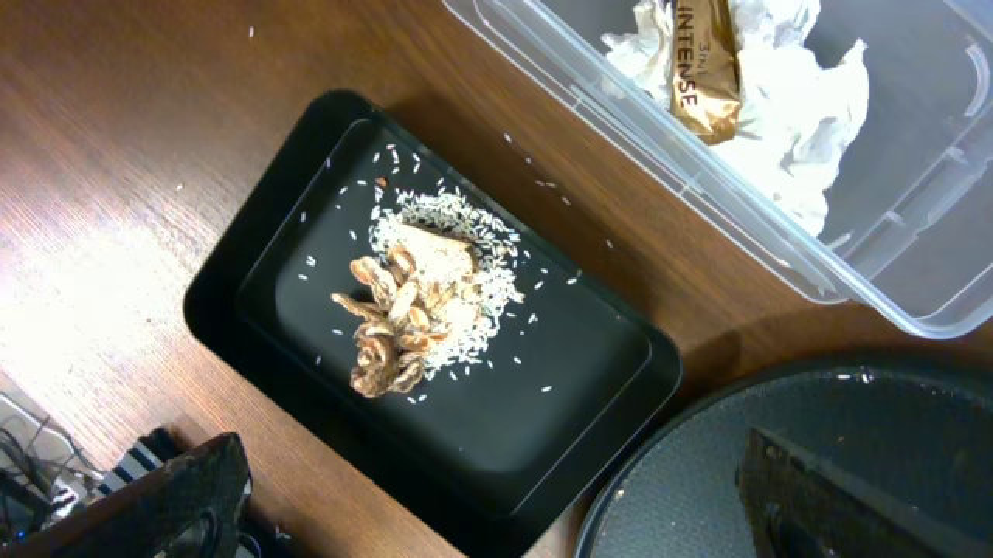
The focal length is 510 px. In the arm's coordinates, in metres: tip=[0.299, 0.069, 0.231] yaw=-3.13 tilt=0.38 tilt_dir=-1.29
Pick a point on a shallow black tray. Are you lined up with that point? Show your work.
Shallow black tray: pixel (487, 454)
Spot straight below the gripper: (534, 301)
Gap right in the picture: about -0.030 m
Gap up in the picture: about -0.108 m
Picture right, in the arm's axes = (cos(yaw), sin(yaw)) = (cos(-3.13), sin(-3.13)) = (-1.000, -0.012)
Picture up, in the arm's axes = (-sin(yaw), cos(yaw)) = (0.012, -1.000)
Move = gap right * picture right + gap up * picture up = -0.030 * (-1.000, -0.012) + (-0.108) * (0.012, -1.000) = (0.029, 0.108) m
New position = tip + move = (0.299, 0.069) + (0.029, 0.108) = (0.328, 0.177) m
Distance to move = sqrt(0.029^2 + 0.108^2) = 0.112 m
Lined up (within 0.02 m)? 0.112 >= 0.02, so no
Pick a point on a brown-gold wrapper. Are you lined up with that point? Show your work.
Brown-gold wrapper: pixel (705, 61)
Spot straight below the gripper: (534, 301)
Gap right in the picture: about 0.092 m
Gap up in the picture: about 0.139 m
Picture right, in the arm's axes = (cos(yaw), sin(yaw)) = (cos(-3.13), sin(-3.13)) = (-1.000, -0.012)
Picture up, in the arm's axes = (-sin(yaw), cos(yaw)) = (0.012, -1.000)
Move = gap right * picture right + gap up * picture up = 0.092 * (-1.000, -0.012) + 0.139 * (0.012, -1.000) = (-0.090, -0.140) m
New position = tip + move = (0.299, 0.069) + (-0.090, -0.140) = (0.209, -0.071) m
Distance to move = sqrt((-0.090)^2 + (-0.140)^2) = 0.166 m
Lined up (within 0.02 m)? 0.166 >= 0.02, so no
